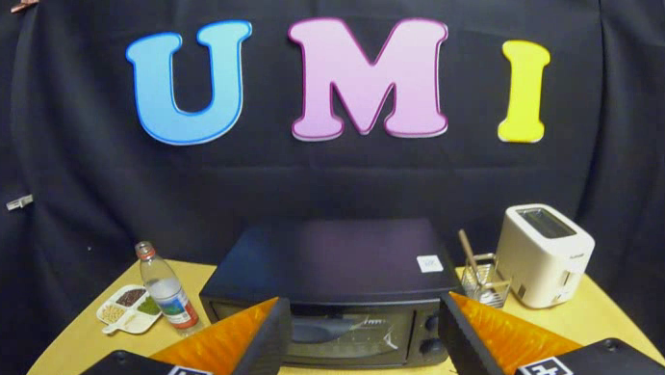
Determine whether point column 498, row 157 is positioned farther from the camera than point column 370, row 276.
yep

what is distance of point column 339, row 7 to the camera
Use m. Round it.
approx. 0.60 metres

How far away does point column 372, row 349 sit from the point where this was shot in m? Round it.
approx. 0.37 metres

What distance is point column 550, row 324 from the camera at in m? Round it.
approx. 0.42 metres

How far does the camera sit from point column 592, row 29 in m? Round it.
approx. 0.58 metres

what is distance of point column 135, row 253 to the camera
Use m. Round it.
approx. 0.80 metres

